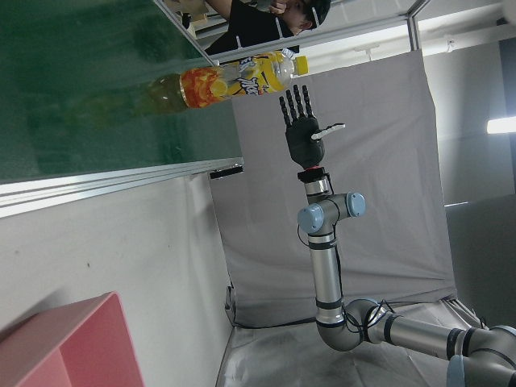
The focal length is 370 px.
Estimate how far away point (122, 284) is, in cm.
71.5
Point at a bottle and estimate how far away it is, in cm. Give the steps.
Location: (260, 74)
Edges: (240, 60), (247, 94)
Size in pixels = sqrt((247 - 240)**2 + (94 - 60)**2) = 35 px
True size ~ 5.8 cm
Depth = focal length * true size / size in pixels = 370 * 5.8 / 35 = 61.3 cm
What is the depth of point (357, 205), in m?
1.097
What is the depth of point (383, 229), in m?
1.522
